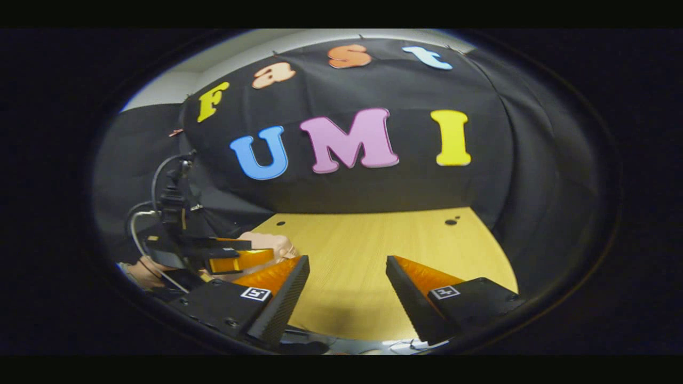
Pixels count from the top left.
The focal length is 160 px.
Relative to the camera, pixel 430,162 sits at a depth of 59.7 cm.
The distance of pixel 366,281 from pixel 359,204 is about 45.4 cm.
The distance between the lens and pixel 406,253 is 51.3 cm.
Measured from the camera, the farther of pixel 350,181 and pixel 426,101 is pixel 350,181.
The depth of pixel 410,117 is 49.9 cm.
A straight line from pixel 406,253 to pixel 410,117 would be 58.6 cm long.
